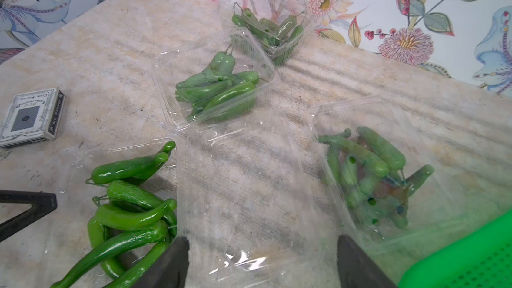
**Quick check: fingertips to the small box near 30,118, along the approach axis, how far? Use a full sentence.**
Moving straight along its axis, the tool tip reaches the level of the small box near 30,118 after 8.6 inches.

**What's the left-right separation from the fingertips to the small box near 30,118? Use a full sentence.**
With respect to the gripper tips, the lateral displacement of the small box near 30,118 is 13.8 inches left.

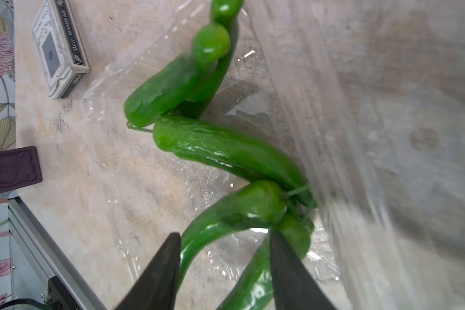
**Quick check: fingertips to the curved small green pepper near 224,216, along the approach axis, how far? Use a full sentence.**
Moving straight along its axis, the tool tip reaches the level of the curved small green pepper near 224,216 after 0.5 inches.

